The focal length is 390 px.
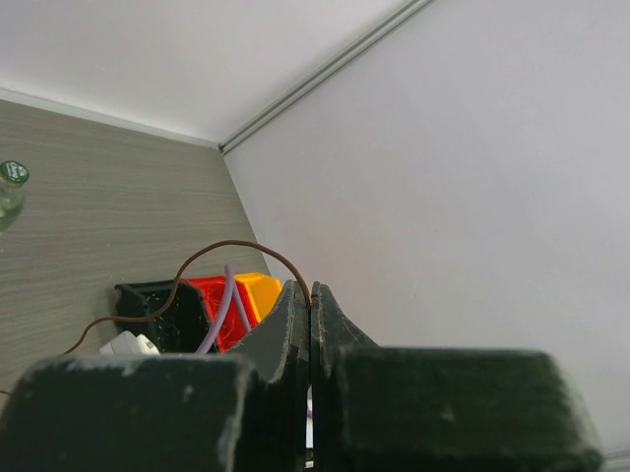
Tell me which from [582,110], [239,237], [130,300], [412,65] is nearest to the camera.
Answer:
[130,300]

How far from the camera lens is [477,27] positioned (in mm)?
805

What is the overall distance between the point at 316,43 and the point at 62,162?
581mm

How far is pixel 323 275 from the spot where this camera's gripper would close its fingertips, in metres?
0.855

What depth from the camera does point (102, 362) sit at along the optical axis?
0.034m

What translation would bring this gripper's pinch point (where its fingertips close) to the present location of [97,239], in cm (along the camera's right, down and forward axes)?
(-36.7, -1.6, 50.2)

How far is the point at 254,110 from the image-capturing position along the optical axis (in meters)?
1.025

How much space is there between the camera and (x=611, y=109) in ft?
2.322

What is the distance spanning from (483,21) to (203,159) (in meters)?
0.718

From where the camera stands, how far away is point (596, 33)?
28.07 inches

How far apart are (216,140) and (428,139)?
577 mm

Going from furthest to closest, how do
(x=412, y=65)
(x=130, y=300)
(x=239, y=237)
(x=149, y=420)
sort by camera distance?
(x=239, y=237) > (x=412, y=65) > (x=130, y=300) > (x=149, y=420)

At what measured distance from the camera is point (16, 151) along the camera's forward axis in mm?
601

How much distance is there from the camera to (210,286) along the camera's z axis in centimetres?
75.9

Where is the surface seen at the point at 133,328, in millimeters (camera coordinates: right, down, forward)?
(-281, 140, 591)

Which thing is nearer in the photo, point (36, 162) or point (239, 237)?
point (36, 162)

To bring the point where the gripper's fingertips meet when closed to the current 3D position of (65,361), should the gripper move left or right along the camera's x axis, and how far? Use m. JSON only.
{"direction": "left", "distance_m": 0.018}

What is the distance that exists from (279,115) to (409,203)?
429 mm

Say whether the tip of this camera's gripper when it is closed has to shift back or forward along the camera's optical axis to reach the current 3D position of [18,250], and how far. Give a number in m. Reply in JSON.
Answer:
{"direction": "forward", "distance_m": 0.392}

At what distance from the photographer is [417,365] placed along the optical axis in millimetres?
33

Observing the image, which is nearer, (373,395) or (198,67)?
(373,395)

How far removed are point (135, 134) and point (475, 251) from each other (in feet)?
2.565

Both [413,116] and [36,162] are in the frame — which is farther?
[413,116]

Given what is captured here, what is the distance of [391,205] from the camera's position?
2.990 ft

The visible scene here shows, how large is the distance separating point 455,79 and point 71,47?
0.733m

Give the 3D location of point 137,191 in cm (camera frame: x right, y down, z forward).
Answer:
(-35.8, -9.4, 77.0)

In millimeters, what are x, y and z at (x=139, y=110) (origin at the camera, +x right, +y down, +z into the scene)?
(-385, -278, 836)
